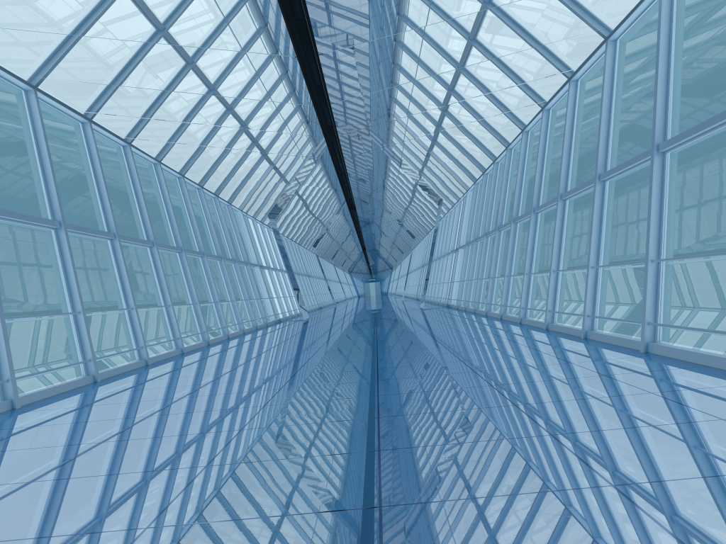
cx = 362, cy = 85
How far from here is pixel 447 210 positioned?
25269 millimetres

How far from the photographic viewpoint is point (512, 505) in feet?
8.12

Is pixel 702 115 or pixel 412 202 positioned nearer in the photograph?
pixel 412 202

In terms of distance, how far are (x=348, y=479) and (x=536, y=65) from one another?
810 cm

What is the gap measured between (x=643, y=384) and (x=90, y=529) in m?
4.07

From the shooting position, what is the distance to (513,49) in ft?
29.4

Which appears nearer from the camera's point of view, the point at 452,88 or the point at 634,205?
the point at 452,88

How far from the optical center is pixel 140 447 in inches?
162

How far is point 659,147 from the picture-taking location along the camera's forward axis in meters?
7.24

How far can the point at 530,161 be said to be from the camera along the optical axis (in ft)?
96.9

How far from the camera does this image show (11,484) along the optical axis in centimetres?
348

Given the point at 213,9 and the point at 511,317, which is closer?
the point at 213,9

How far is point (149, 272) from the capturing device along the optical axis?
2793 cm

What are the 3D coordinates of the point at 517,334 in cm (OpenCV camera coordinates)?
(254, 410, 986)

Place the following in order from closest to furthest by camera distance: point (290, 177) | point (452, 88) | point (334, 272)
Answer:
point (452, 88)
point (290, 177)
point (334, 272)

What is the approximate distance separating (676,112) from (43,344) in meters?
36.7

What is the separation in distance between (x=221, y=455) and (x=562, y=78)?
9.43m

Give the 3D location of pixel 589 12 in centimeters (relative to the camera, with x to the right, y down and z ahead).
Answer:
(316, -102, 838)

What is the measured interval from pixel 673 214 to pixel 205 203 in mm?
24060

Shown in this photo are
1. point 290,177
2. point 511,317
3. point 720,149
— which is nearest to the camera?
point 511,317

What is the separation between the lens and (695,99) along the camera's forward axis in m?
36.9

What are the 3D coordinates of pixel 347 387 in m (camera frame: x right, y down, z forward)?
(-0.16, 3.00, 5.96)

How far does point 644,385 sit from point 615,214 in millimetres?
25309
